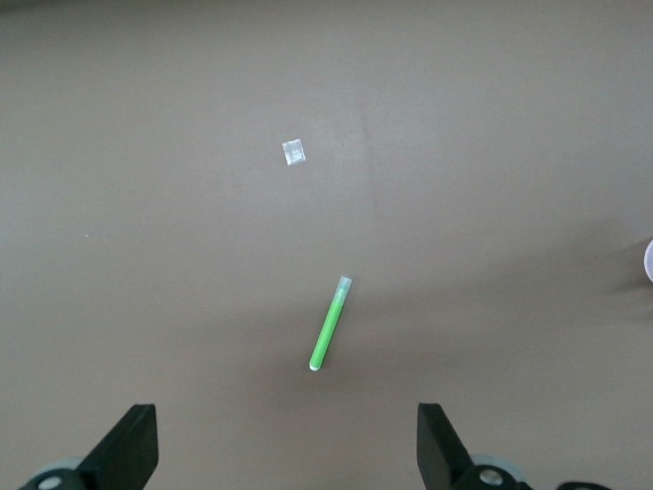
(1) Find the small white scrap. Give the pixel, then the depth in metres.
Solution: 295,152, 0.553 metres
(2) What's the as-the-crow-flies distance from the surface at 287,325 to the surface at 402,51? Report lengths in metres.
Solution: My estimate is 0.371 metres.
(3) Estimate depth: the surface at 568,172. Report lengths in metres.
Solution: Around 0.548 metres.
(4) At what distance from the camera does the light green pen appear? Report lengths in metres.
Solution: That's 0.567 metres.
